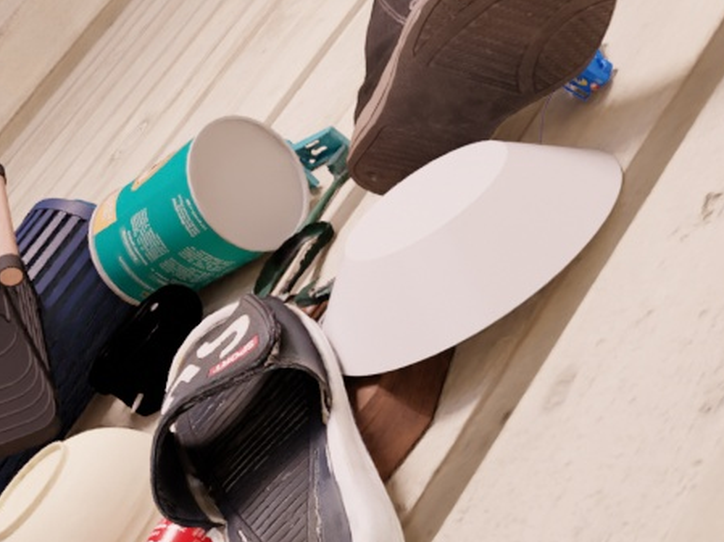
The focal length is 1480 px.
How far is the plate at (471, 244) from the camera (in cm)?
72.4
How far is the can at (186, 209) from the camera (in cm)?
107.3
